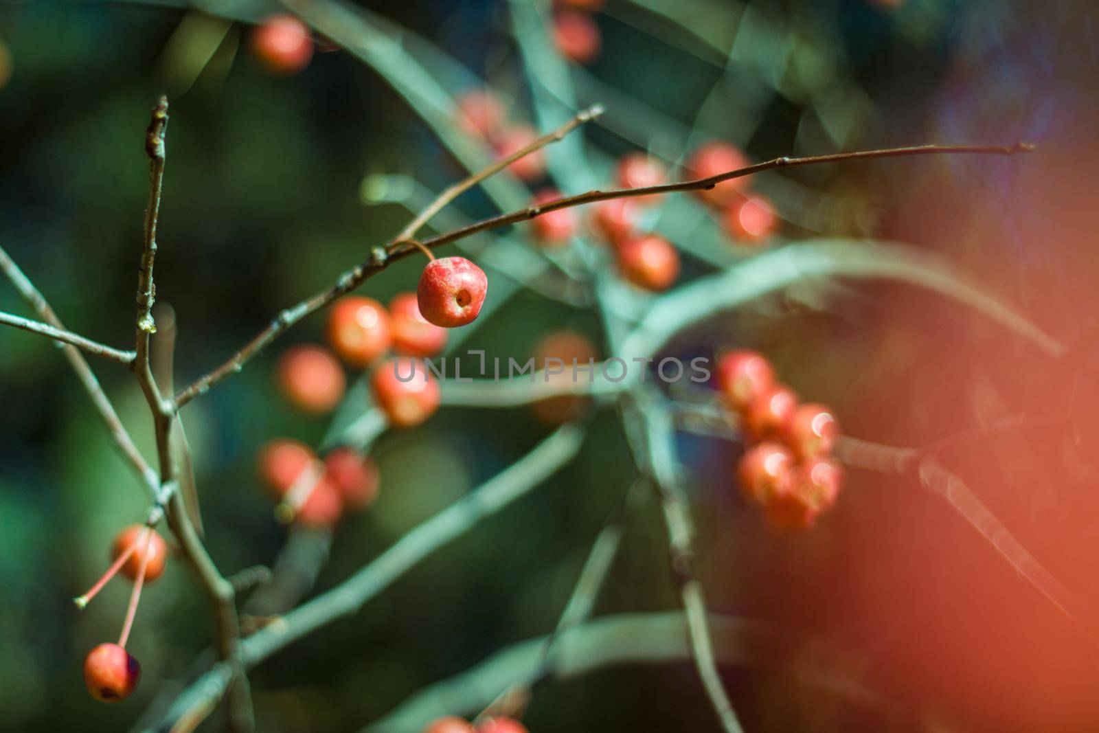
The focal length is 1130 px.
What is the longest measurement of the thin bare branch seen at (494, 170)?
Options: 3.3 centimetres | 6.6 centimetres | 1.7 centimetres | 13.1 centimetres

3.3 centimetres

